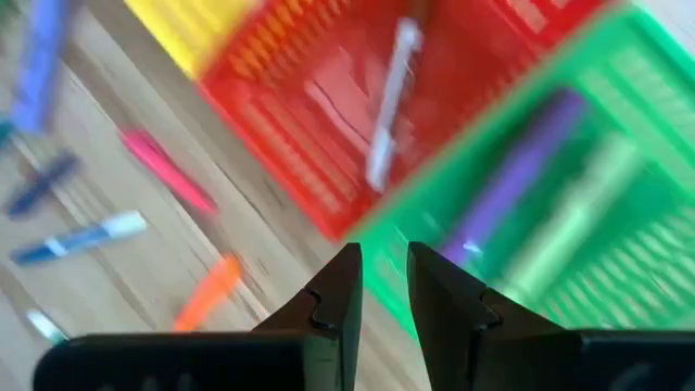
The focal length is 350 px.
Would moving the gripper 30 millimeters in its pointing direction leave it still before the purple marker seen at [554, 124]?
Yes.

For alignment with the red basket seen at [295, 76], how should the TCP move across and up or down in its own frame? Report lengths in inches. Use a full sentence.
The in-plane displacement from the gripper axis to the red basket seen at [295, 76] amounts to 1.8 inches left and 1.9 inches up.

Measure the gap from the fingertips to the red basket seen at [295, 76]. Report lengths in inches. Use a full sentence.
The red basket seen at [295, 76] lies roughly 5.7 inches from the fingertips.

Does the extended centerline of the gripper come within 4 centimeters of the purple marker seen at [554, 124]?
No.

